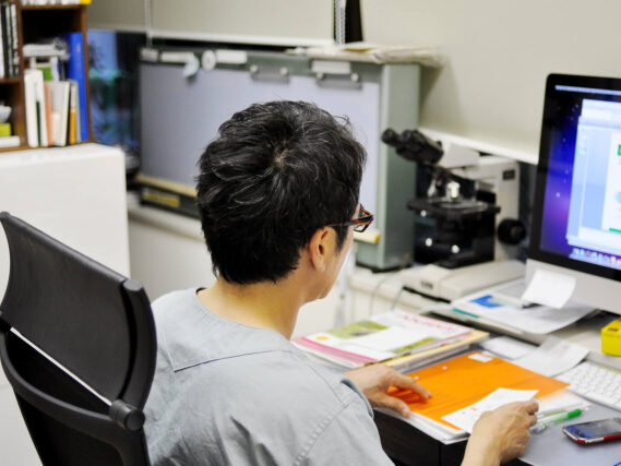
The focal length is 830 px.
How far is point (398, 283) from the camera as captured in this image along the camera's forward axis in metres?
2.32

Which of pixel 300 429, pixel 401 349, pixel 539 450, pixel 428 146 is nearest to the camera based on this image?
pixel 300 429

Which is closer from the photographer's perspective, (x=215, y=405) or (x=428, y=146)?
(x=215, y=405)

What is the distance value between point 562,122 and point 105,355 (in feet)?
4.06

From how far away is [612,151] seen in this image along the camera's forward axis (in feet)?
5.64

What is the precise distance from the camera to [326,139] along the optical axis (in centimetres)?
116

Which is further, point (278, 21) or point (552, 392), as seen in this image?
point (278, 21)

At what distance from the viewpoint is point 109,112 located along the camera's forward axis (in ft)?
11.6

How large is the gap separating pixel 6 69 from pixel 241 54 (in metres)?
0.74

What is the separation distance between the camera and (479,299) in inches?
79.6

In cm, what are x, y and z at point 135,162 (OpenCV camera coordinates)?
(-73, -30, 351)

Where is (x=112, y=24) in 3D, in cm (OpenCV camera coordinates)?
(-84, -89, 357)

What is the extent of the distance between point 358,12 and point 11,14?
1086 mm

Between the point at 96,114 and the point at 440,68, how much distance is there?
169 cm

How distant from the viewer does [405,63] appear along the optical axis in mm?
2338

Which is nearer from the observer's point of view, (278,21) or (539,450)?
(539,450)

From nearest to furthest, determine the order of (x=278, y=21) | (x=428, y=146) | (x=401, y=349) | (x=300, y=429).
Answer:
(x=300, y=429) → (x=401, y=349) → (x=428, y=146) → (x=278, y=21)

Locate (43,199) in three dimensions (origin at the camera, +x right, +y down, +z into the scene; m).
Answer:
(-0.82, -0.10, 2.58)

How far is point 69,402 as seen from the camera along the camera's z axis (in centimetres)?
102

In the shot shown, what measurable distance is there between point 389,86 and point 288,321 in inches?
47.5

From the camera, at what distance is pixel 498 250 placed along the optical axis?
2.28 m

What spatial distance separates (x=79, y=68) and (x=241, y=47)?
0.58 metres

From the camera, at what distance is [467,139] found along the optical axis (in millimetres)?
2432
